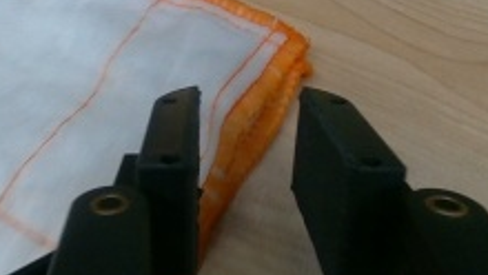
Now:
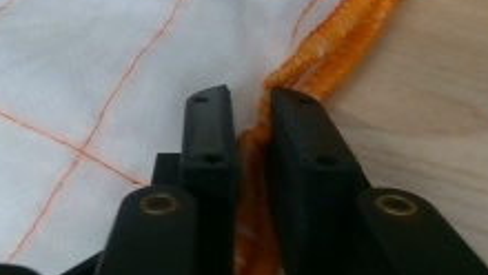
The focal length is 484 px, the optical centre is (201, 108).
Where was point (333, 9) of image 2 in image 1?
[239, 96]
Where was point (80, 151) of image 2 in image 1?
out of view
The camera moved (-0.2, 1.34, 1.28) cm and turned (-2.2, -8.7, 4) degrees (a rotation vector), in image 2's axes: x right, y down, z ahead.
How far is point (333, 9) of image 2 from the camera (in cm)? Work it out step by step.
Match in image 1: (239, 96)
Lens distortion: small
Without the rotation = (239, 96) rotated by (2.2, 8.7, -4) degrees = (313, 72)
Parallax in y = 72 - 9 = 63 px
Pixels from centre = 72 - 108 = -36 px
Depth = (focal length * move down - pixels from centre * move ahead) / parallax = (484 * 1.34 - (-36) * 1.28) / 63 = (648.56 - (-46.08)) / 63 = 694.64 / 63 = 11.0 cm
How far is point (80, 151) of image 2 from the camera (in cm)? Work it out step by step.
Match in image 1: out of view, so can't triangulate
Estimated depth ~ 11.0 cm
